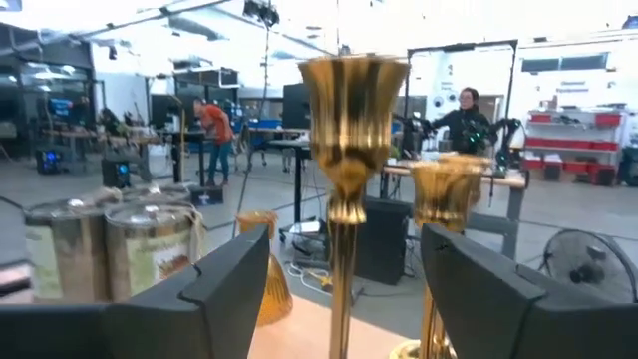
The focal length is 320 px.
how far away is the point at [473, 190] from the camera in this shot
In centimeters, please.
About 14.3cm

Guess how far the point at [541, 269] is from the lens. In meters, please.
About 2.211m

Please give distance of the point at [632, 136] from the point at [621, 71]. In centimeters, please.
About 107.1cm

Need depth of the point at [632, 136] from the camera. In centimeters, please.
About 507.5cm

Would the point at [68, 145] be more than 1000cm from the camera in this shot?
No

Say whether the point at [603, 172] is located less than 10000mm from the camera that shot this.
Yes

